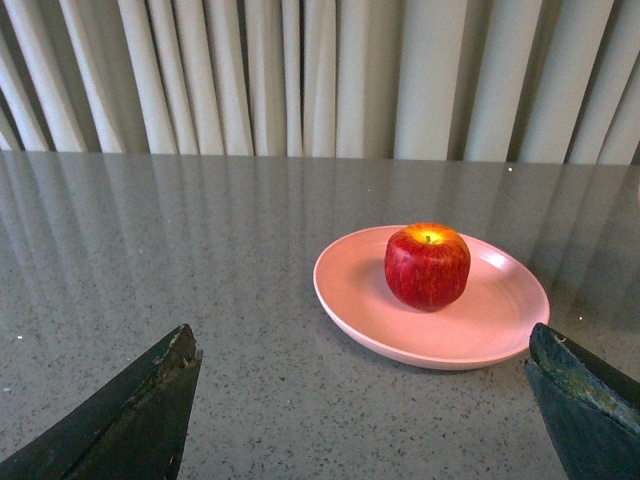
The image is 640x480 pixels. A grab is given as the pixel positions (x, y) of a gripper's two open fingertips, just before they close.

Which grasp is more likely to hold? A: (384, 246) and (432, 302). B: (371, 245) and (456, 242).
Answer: A

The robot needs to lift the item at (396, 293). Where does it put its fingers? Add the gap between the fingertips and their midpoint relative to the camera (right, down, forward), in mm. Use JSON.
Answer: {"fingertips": [[373, 260], [480, 279]], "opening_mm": 90, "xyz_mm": [90, 20, 339]}

